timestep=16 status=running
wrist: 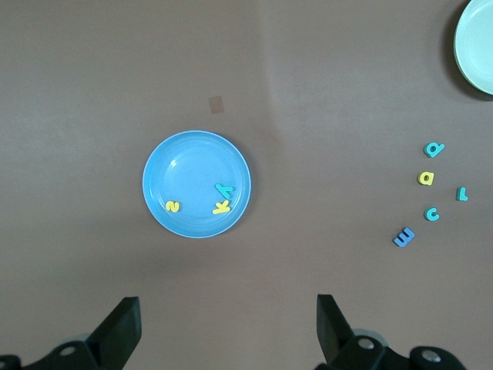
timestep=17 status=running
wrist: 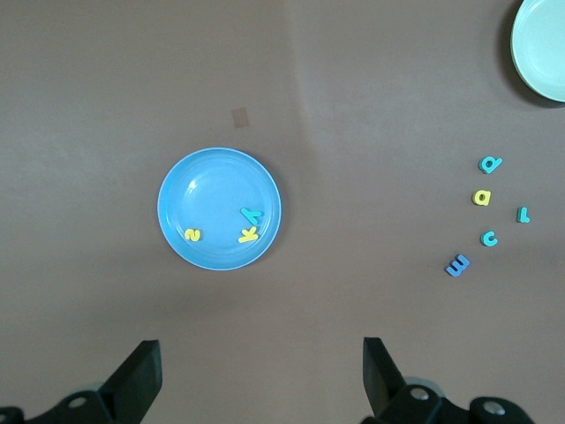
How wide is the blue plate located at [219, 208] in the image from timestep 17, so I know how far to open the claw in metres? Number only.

0.198

